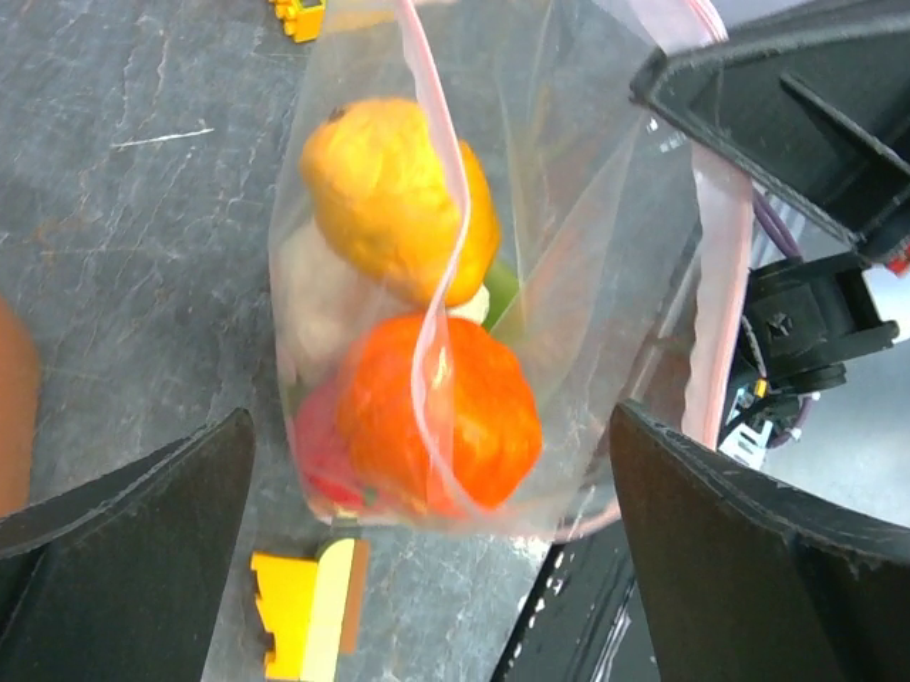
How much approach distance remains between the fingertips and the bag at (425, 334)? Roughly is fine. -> 0.03 meters
